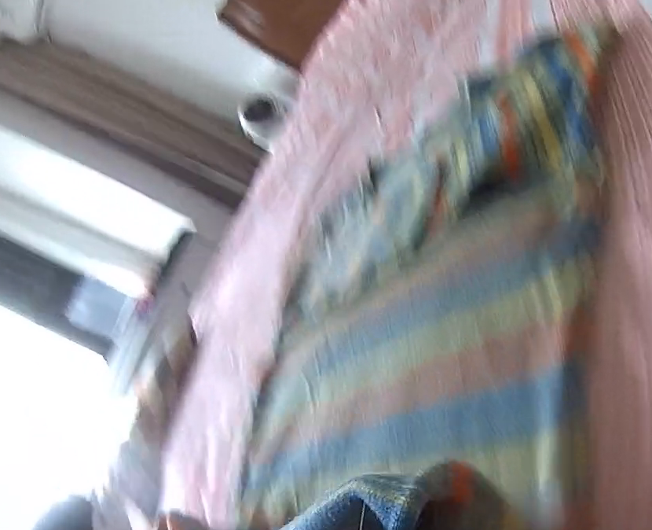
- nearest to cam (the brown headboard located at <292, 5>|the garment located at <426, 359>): the garment
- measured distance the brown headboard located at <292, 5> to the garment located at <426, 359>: 1.981 m
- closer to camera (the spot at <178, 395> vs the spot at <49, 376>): the spot at <178, 395>
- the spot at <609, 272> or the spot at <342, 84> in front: the spot at <609, 272>
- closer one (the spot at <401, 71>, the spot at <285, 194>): the spot at <401, 71>
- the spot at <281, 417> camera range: 0.420 m
